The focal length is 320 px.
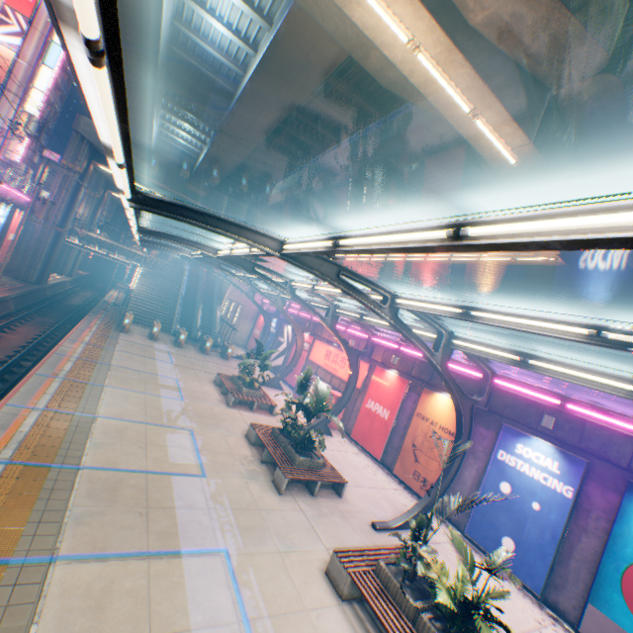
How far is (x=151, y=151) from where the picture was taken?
25.6 metres

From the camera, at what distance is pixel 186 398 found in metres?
15.2

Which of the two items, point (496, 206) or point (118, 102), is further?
point (496, 206)

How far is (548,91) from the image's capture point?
887 centimetres

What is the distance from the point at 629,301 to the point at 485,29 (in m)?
16.3

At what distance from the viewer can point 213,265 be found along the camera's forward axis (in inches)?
795

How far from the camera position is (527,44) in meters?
7.39

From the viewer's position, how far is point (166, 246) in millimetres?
18781

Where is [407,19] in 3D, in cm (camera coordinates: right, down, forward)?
(198, -645, 686)

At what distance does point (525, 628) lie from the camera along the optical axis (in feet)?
27.4

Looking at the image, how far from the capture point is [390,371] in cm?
1734

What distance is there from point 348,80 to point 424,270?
5005cm

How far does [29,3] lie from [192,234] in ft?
118

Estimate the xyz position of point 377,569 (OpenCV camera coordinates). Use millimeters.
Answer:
(1413, 5870, 7352)

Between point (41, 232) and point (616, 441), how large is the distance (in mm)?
39206

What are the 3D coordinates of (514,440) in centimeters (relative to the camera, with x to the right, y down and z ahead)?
(714, 447, 1139)

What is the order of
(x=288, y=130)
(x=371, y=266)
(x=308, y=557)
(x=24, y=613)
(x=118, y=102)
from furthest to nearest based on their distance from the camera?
(x=371, y=266)
(x=288, y=130)
(x=308, y=557)
(x=24, y=613)
(x=118, y=102)

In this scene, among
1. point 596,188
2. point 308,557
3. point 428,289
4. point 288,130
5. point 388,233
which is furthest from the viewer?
point 428,289

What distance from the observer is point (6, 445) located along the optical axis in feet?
25.8

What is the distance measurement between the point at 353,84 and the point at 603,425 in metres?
15.2

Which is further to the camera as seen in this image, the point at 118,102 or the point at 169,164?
the point at 169,164

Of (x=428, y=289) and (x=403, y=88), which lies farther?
(x=428, y=289)

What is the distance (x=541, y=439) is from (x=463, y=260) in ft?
50.9
